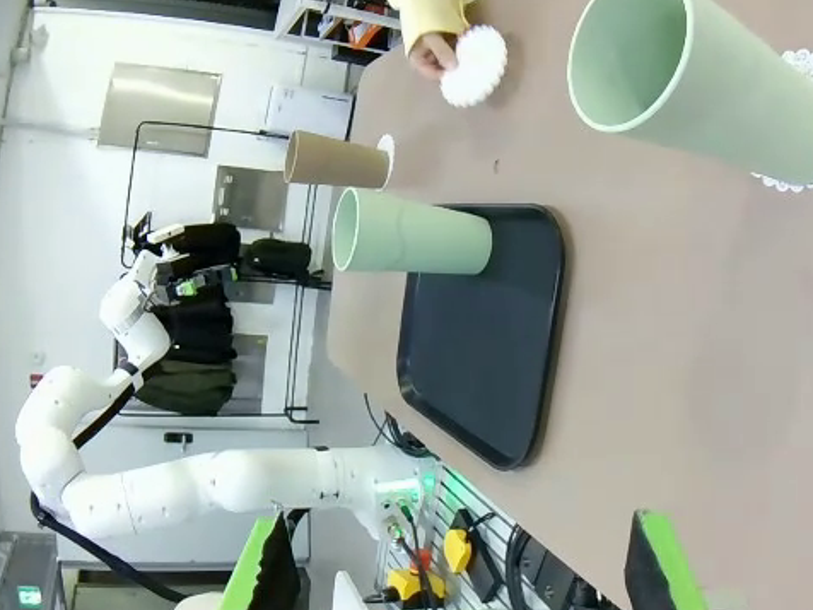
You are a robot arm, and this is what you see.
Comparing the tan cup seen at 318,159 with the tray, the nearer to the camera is the tray.
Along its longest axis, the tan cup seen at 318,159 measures 16.4 centimetres.
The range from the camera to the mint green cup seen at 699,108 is 24.5 centimetres.
